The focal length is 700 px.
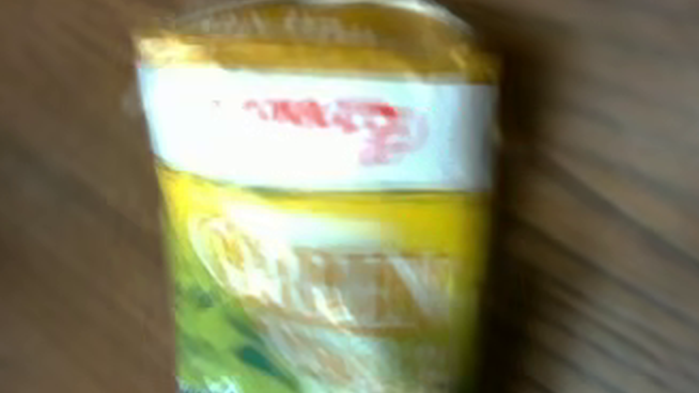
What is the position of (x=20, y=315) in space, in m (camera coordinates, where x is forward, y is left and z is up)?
(0.264, 0.124, -0.045)

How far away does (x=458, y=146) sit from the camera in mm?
107

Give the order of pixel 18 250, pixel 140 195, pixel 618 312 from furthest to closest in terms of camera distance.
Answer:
pixel 18 250, pixel 140 195, pixel 618 312

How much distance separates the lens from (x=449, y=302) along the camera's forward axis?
0.116 m

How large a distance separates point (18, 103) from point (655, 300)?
0.206 meters

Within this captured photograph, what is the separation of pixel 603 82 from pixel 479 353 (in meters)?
0.064

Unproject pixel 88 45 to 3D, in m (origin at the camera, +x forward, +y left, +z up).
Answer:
(0.208, 0.077, 0.044)

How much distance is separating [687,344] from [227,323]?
0.085 metres

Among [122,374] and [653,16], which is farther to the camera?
[122,374]

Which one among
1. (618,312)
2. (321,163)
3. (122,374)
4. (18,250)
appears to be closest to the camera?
(321,163)

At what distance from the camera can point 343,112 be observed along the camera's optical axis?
105 millimetres

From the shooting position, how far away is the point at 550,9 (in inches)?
5.03

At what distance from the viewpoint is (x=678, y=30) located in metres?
0.116

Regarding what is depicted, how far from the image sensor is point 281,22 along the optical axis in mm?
111

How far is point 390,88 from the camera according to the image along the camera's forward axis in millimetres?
103

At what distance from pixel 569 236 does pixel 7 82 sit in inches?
7.59

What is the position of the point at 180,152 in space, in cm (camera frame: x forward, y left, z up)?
(11.7, 2.8, 0.7)

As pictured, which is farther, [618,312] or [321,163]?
[618,312]

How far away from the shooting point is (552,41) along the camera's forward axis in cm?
12.9

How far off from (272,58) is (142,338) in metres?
0.144

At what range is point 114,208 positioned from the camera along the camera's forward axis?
8.51 inches

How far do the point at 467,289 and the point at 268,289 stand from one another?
34 millimetres

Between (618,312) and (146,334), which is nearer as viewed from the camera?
(618,312)
